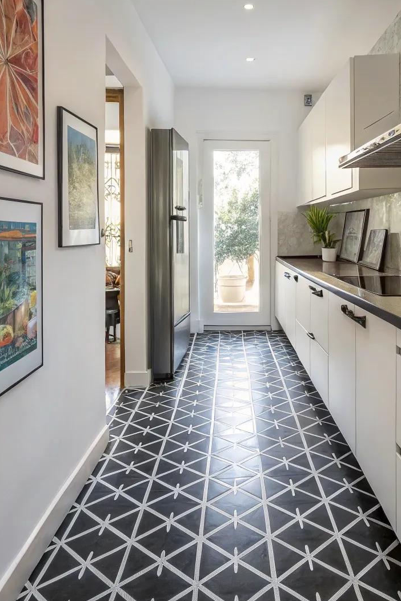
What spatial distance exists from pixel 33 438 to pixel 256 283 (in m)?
3.68

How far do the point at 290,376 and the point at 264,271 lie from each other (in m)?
1.74

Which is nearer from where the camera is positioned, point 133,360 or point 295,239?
point 133,360

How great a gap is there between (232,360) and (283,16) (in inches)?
108

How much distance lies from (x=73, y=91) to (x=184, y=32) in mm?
1851

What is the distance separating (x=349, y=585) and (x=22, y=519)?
107 centimetres

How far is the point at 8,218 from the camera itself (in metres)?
1.36

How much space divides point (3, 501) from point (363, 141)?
2648 mm

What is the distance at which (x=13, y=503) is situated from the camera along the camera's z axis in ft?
4.99

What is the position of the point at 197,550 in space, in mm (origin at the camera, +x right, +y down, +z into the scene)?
(-3, 883, 1732)

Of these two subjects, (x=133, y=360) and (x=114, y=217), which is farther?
(x=114, y=217)

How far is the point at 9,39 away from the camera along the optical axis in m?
1.31

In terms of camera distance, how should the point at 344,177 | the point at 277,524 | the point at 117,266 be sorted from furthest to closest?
the point at 117,266 > the point at 344,177 > the point at 277,524

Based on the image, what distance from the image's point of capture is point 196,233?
489 centimetres

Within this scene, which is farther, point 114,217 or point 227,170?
point 114,217

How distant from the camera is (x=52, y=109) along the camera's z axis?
5.56 feet

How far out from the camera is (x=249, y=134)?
4785 mm

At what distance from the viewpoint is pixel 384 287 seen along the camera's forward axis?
2.22 meters

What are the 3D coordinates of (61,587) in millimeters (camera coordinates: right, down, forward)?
(-438, 909, 1597)

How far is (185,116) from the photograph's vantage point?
15.7 feet

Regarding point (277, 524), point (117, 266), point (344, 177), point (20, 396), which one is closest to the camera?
point (20, 396)

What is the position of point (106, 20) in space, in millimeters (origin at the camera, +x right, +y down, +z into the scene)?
(-497, -1481, 2291)

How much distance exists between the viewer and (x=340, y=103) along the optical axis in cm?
296
